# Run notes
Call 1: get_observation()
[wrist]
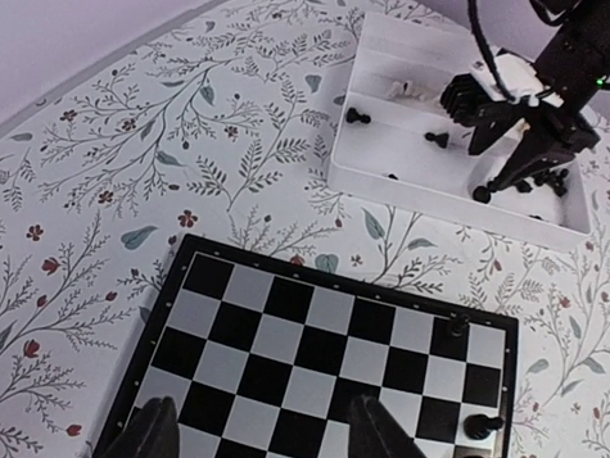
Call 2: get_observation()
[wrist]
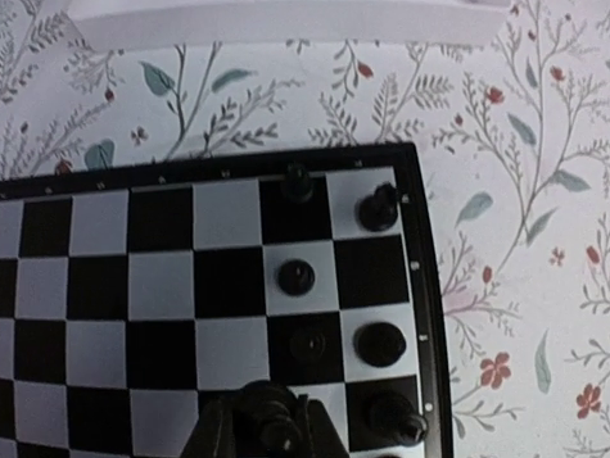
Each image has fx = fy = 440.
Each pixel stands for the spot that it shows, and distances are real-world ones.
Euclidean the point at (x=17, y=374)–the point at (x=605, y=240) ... 322 millimetres
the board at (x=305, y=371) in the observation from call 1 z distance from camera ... 296 millimetres
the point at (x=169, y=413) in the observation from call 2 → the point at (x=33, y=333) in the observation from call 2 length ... 79 millimetres
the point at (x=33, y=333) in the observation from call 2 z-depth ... 182 millimetres
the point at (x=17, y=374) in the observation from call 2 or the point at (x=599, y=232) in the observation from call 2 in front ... The point at (x=17, y=374) in the observation from call 2
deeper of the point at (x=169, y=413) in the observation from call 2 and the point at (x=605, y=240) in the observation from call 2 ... The point at (x=605, y=240) in the observation from call 2
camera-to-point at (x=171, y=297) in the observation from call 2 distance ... 188 millimetres
